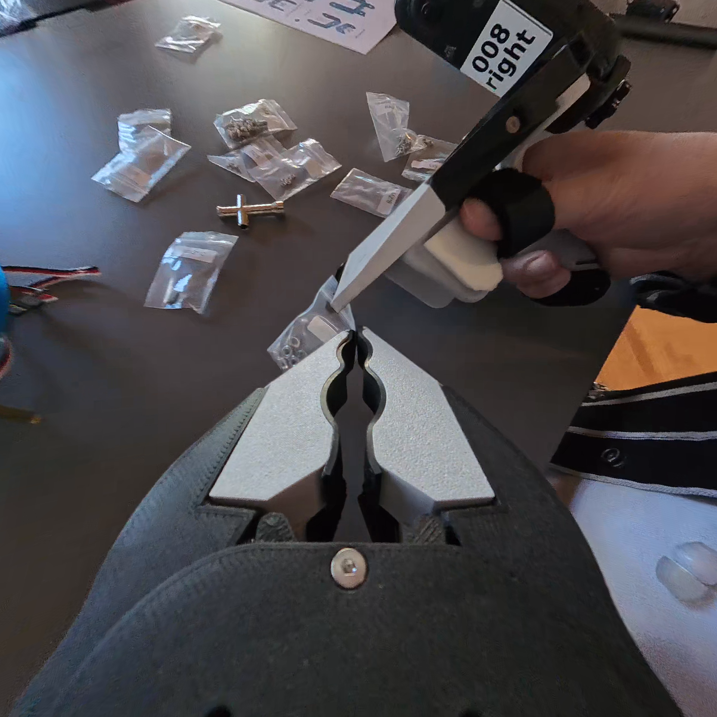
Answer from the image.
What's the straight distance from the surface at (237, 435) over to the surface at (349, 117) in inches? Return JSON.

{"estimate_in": 12.2}

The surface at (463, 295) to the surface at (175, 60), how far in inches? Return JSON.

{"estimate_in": 14.6}

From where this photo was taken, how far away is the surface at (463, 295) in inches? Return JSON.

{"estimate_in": 5.9}

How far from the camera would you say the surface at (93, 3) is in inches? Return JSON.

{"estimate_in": 12.7}

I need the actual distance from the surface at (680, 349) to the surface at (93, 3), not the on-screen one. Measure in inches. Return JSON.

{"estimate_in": 79.8}

